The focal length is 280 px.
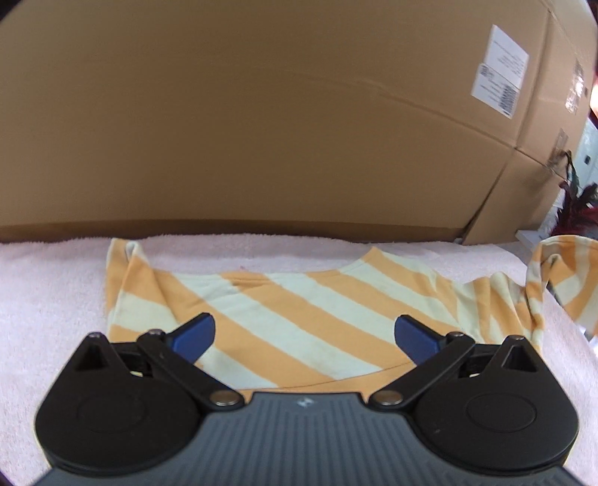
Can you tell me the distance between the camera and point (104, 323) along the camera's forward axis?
15.9cm

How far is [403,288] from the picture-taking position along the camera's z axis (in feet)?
0.790

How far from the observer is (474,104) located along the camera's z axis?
21.3 centimetres

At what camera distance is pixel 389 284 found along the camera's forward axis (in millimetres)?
242

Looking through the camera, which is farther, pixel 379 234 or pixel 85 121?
pixel 379 234

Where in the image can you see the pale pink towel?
(49, 292)

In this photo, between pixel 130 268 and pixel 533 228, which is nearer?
pixel 130 268

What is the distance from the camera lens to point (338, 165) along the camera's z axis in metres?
0.238

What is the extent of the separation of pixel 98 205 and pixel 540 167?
583mm

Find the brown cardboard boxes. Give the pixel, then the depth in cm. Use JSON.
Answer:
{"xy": [261, 123], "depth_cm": 19.5}

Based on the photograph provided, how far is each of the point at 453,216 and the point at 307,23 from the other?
0.287m

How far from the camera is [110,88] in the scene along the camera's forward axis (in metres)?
0.138

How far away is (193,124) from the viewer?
18.1cm

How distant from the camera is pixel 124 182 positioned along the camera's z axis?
0.196 meters

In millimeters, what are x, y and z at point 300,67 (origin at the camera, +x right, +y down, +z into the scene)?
(-5, -130, 169)

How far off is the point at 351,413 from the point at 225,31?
21.1 centimetres

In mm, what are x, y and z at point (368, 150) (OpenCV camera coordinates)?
(54, -88, 232)

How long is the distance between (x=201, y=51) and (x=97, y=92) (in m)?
0.084

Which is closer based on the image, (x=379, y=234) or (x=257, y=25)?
(x=257, y=25)
